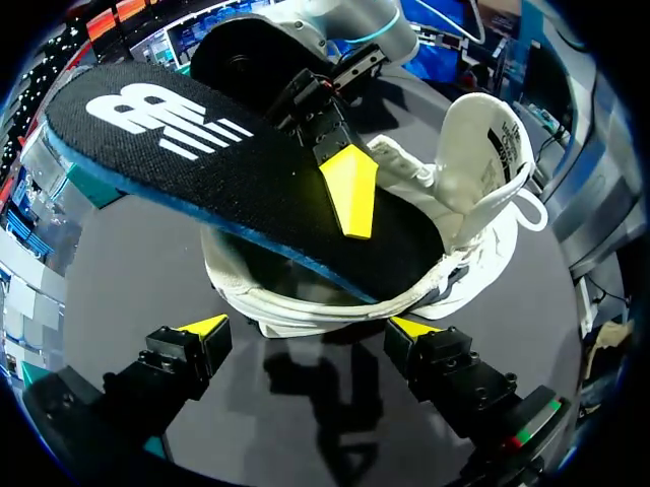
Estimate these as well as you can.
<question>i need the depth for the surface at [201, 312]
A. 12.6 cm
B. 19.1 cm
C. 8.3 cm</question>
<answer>B</answer>
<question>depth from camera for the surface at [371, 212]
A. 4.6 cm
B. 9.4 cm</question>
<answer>B</answer>
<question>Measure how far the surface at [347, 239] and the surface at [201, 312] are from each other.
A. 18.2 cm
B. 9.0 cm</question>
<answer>A</answer>
